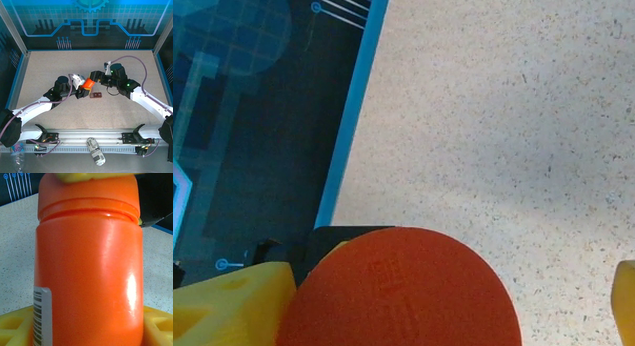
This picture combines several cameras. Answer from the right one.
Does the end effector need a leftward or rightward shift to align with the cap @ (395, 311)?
left
